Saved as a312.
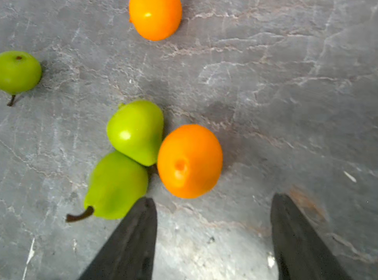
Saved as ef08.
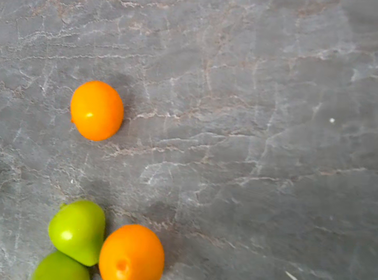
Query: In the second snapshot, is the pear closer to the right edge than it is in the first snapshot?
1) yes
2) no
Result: 2) no
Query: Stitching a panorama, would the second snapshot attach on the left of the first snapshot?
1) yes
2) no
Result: 2) no
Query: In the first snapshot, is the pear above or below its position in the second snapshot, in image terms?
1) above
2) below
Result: 1) above
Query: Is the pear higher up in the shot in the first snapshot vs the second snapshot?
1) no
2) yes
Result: 2) yes
